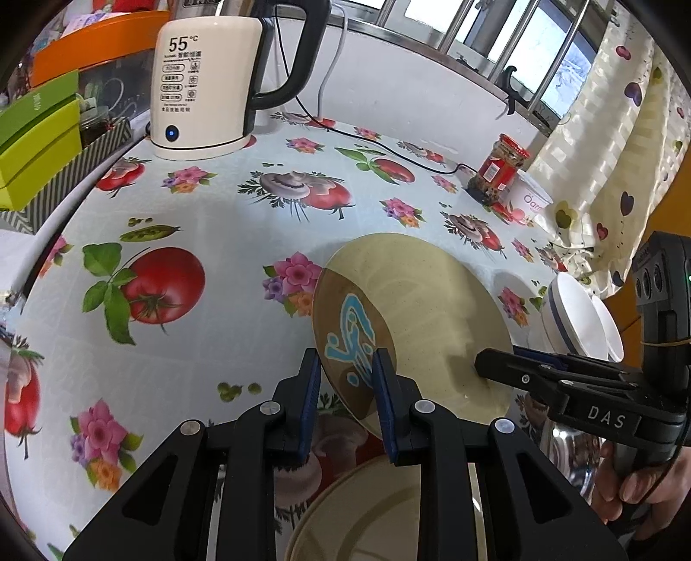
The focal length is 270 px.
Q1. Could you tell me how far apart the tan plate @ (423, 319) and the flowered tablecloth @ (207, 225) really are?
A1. ~18.6 centimetres

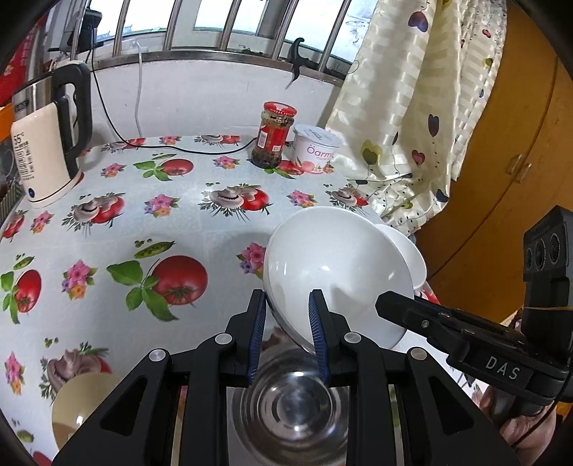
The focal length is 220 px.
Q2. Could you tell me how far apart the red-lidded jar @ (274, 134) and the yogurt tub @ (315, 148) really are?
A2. ~9.8 centimetres

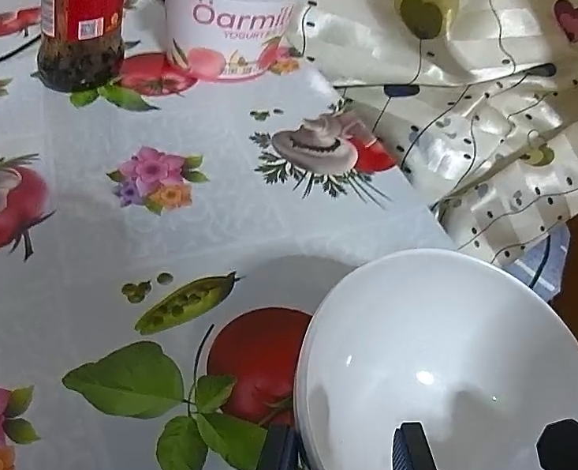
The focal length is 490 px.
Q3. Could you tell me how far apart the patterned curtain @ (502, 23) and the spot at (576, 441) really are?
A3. ~42.4 centimetres

